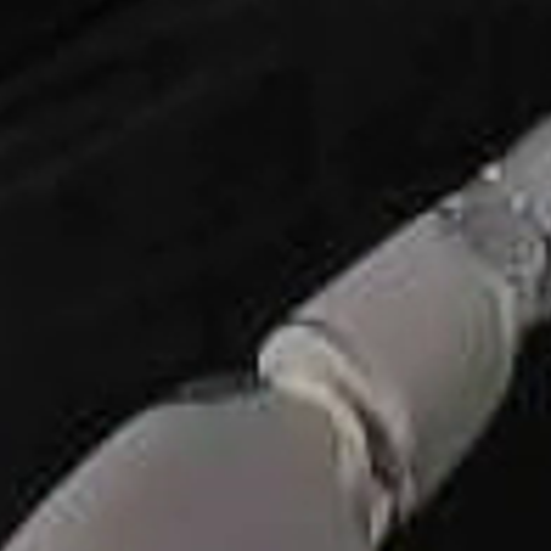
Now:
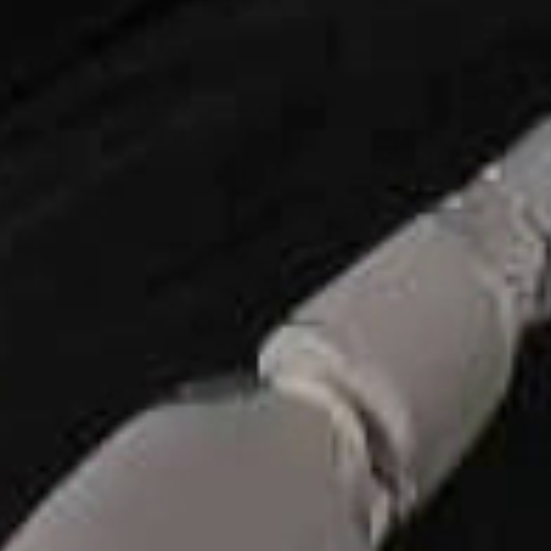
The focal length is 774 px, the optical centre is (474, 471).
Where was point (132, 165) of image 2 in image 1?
[116, 143]
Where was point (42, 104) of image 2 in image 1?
[27, 80]
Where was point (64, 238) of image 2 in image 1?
[47, 215]
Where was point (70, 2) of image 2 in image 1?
out of view
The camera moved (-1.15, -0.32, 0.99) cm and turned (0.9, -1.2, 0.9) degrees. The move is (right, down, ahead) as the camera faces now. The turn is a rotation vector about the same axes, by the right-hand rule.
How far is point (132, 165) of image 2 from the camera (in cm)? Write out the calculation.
Match in image 1: (116, 143)
Lens distortion: too large to triangulate
Depth ≈ 136.5 cm
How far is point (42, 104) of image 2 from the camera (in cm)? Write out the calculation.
Match in image 1: (27, 80)
Lens distortion: too large to triangulate
Depth ≈ 158.5 cm
